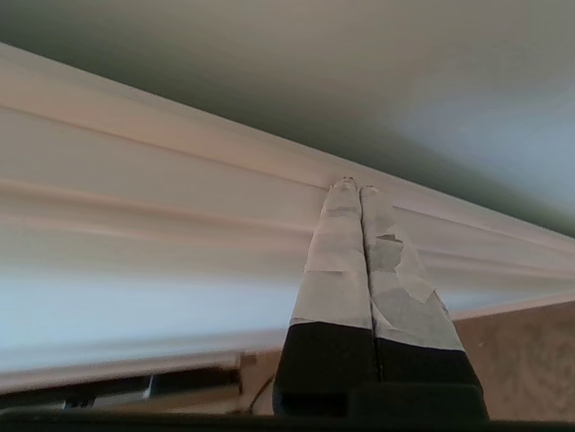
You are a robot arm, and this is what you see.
The image puts pixel x=560, y=356 at a depth of 58 cm.
The distance of pixel x=174, y=383 from pixel x=561, y=357 is about 103 cm.
The estimated depth of pixel x=508, y=412 from the camera is 63 cm.
Between pixel x=189, y=375 and pixel x=530, y=392, the object deeper in the scene is pixel x=189, y=375.
Pixel x=174, y=383 is at a depth of 119 cm.
distance from pixel x=530, y=392 to pixel x=505, y=322 is roughly 12 cm
From where the picture was taken, pixel x=561, y=357 is about 58 cm away.
